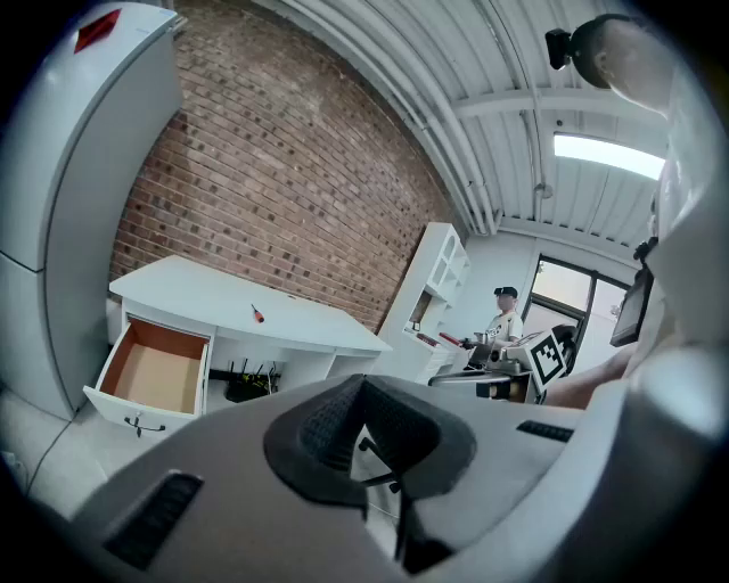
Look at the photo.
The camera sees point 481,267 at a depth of 229 centimetres.
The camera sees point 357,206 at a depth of 124 centimetres.
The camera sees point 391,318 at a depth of 171 centimetres.
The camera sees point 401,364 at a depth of 148 centimetres.
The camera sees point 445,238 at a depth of 155 centimetres.
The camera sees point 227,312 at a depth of 49 centimetres.
